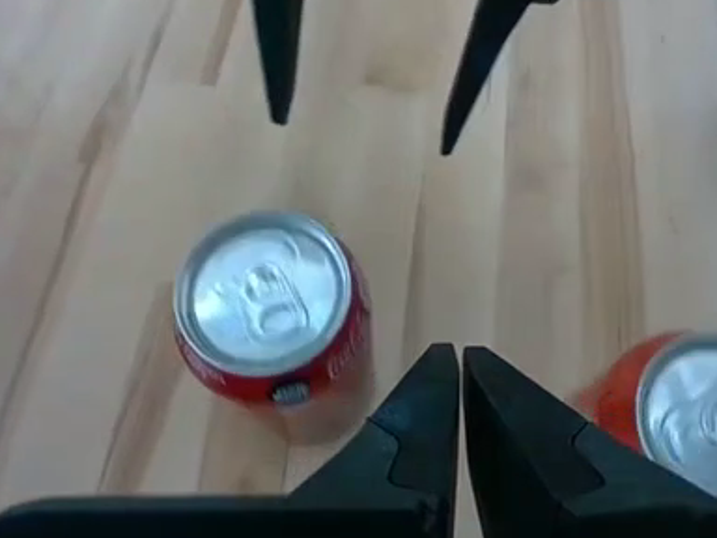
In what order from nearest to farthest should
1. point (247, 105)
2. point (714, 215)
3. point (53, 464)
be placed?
point (53, 464) < point (714, 215) < point (247, 105)

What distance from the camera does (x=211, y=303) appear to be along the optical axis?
18.3 cm

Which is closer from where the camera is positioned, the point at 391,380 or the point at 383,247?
the point at 391,380

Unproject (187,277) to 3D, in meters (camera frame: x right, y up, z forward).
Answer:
(-0.051, -0.002, 0.187)

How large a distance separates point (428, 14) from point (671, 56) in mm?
157

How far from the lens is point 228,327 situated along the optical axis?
0.179 meters

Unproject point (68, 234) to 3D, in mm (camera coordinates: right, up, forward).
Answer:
(-154, 19, 334)

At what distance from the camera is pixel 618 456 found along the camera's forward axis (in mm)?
63

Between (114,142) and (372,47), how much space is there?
164mm

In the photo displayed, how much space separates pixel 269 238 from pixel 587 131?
236 millimetres

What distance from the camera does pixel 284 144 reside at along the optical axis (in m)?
0.351

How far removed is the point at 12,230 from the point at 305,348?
237 mm

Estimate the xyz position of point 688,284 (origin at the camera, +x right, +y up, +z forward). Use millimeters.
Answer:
(174, -8, 306)

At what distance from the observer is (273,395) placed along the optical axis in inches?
7.12

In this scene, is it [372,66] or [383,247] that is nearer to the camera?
[383,247]

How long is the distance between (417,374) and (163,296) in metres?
0.252

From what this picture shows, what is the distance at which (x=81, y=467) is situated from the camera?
0.286 metres

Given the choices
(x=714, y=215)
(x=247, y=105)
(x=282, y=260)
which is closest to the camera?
(x=282, y=260)

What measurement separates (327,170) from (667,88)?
215mm

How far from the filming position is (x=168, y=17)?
39.5cm

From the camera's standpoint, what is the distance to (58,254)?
32.9cm

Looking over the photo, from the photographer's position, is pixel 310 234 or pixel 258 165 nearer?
pixel 310 234

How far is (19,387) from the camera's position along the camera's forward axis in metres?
0.302
